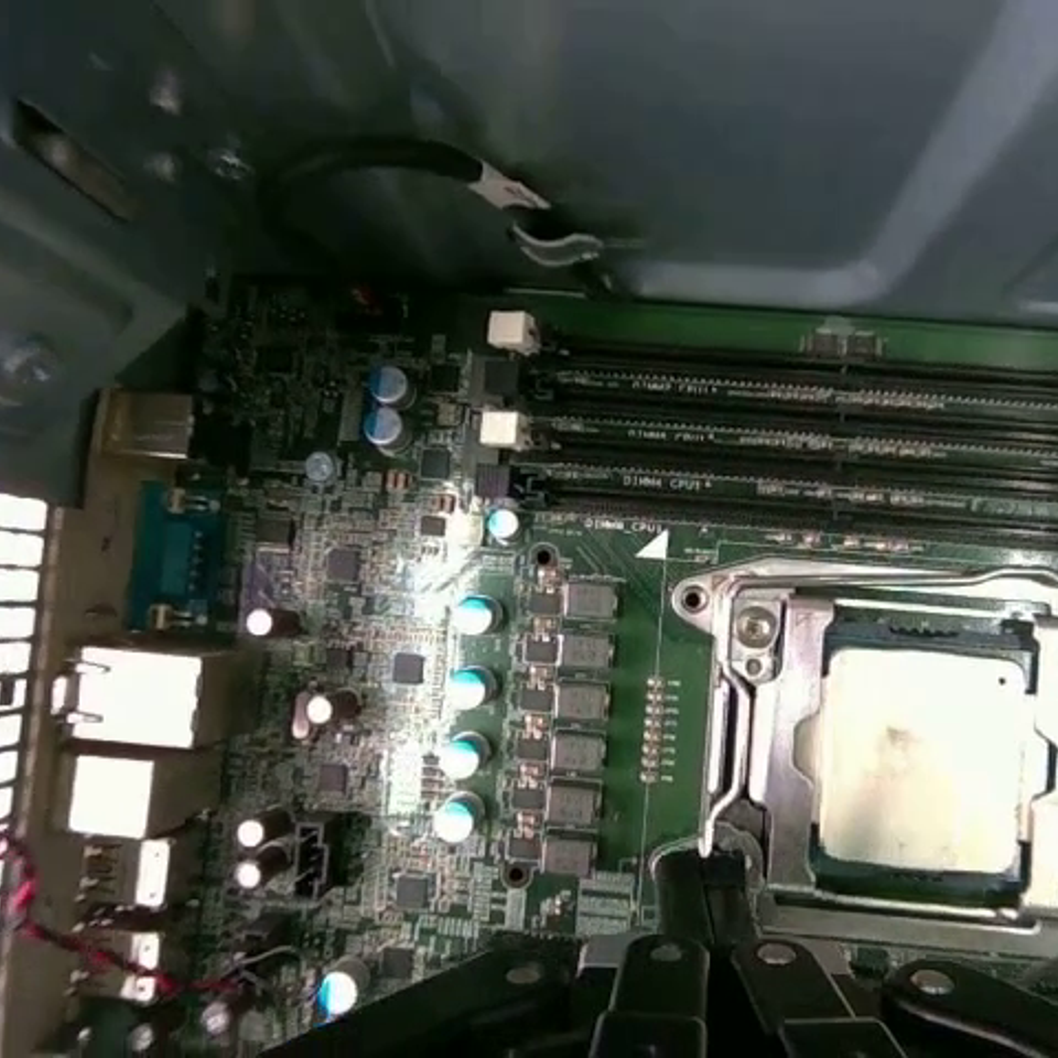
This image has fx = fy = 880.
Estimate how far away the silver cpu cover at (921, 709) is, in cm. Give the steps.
Real size ~ 7.6 cm
Edges: (915, 945), (925, 568)
Apparent size = sqrt((925 - 915)**2 + (945 - 568)**2) = 377 px
Depth = focal length * real size / apparent size = 880 * 7.6 / 377 = 17.7 cm
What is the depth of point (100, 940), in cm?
16.9
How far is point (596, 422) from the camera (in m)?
0.187
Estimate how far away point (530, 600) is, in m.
0.184
